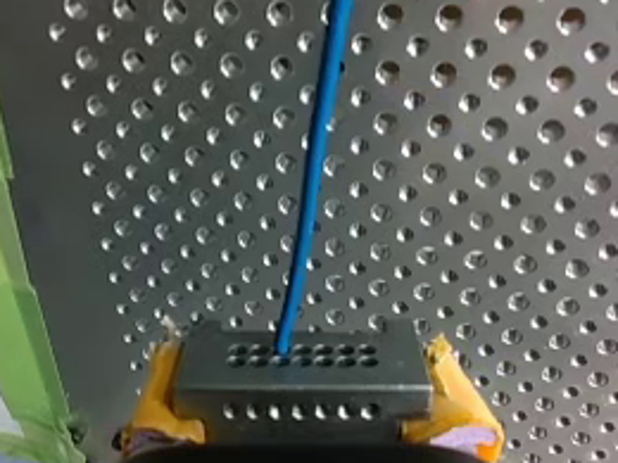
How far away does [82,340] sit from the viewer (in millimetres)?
381

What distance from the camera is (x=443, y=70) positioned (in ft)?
0.873

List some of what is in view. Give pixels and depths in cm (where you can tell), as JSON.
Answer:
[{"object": "blue cable", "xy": [319, 162]}, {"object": "grey connector", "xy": [303, 362], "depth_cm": 11.9}]

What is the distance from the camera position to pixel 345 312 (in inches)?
13.21

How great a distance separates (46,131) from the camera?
1.021 feet

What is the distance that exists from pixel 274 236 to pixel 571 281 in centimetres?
12.8

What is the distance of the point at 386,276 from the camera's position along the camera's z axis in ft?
1.048

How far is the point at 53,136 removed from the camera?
0.311 metres

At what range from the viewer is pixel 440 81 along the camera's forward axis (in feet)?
0.880

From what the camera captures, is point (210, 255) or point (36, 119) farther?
point (210, 255)

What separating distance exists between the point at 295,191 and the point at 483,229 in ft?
0.261

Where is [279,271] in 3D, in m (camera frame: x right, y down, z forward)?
(-0.014, 0.019, 0.329)

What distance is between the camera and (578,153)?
27.6cm

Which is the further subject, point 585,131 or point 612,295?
point 612,295

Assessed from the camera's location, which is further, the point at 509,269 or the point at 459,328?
the point at 459,328

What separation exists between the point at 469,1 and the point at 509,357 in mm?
164

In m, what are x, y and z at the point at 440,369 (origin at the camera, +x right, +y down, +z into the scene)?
(0.023, 0.024, 0.123)

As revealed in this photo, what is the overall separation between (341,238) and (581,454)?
168 mm
